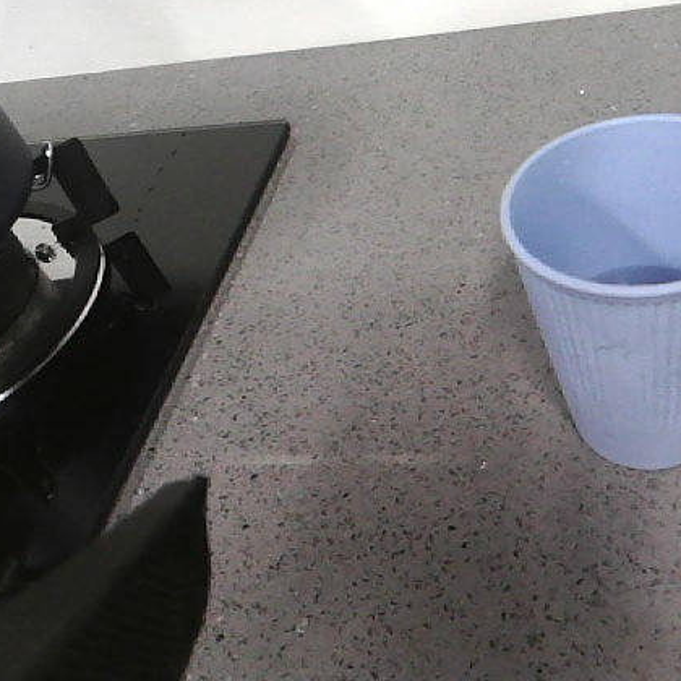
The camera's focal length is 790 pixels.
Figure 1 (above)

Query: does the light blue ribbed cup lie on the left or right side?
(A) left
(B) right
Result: (B) right
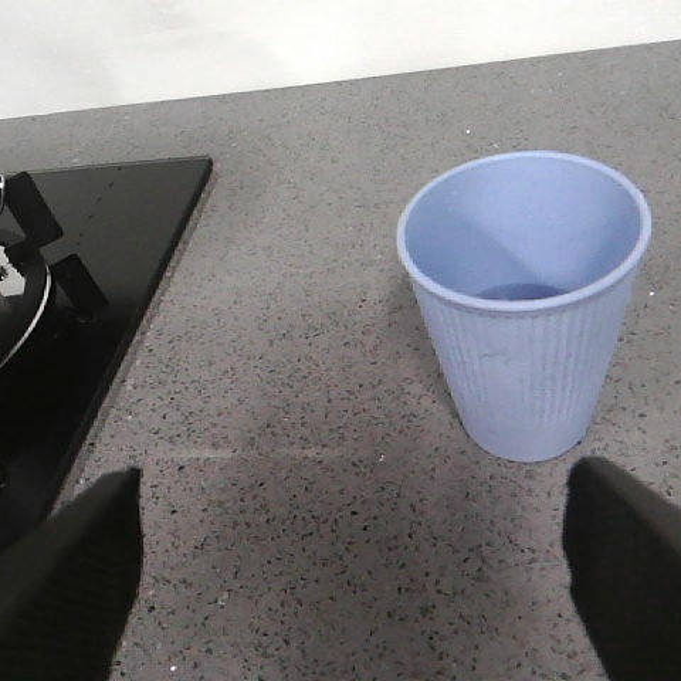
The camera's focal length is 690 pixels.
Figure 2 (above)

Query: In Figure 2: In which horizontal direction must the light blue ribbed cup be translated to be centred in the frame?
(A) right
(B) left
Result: (B) left
